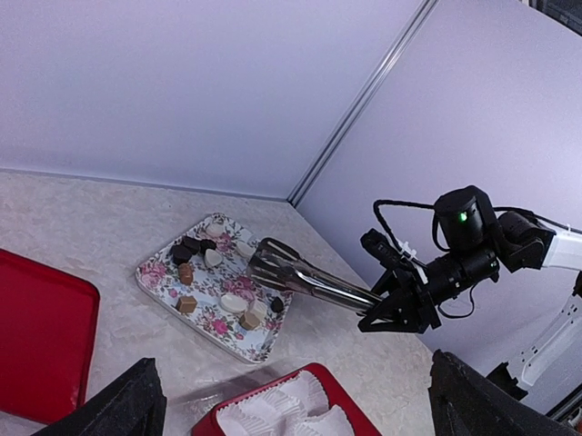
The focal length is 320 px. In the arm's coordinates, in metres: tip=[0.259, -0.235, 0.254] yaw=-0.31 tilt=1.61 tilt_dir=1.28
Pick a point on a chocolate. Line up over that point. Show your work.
Chocolate: pixel (180, 253)
Going straight down, the gripper lands: below the picture
Offset right in the picture ≈ -0.065 m
Offset up in the picture ≈ 0.345 m
Picture right, in the arm's axes = (cos(yaw), sin(yaw)) = (cos(-0.31), sin(-0.31)) = (0.952, -0.305)
Picture up, in the arm's axes = (-sin(yaw), cos(yaw)) = (0.305, 0.952)
Move = offset right × picture right + offset up × picture up = -0.065 × (0.952, -0.305) + 0.345 × (0.305, 0.952) = (0.043, 0.348) m
New position = tip + move = (0.259, -0.235) + (0.043, 0.348) = (0.302, 0.113) m
Distance to move = √(0.043² + 0.348²) = 0.351 m
Lined up before the move (within 0.02 m)? 0.351 ≥ 0.02, so no
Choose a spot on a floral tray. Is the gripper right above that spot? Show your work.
Floral tray: pixel (156, 274)
Going straight down, the gripper lands: below the picture
Offset right in the picture ≈ -0.081 m
Offset up in the picture ≈ 0.294 m
Picture right, in the arm's axes = (cos(yaw), sin(yaw)) = (cos(-0.31), sin(-0.31)) = (0.952, -0.305)
Picture up, in the arm's axes = (-sin(yaw), cos(yaw)) = (0.305, 0.952)
Move = offset right × picture right + offset up × picture up = -0.081 × (0.952, -0.305) + 0.294 × (0.305, 0.952) = (0.013, 0.305) m
New position = tip + move = (0.259, -0.235) + (0.013, 0.305) = (0.272, 0.070) m
Distance to move = √(0.013² + 0.305²) = 0.305 m
Lined up (within 0.02 m)? 0.305 ≥ 0.02, so no
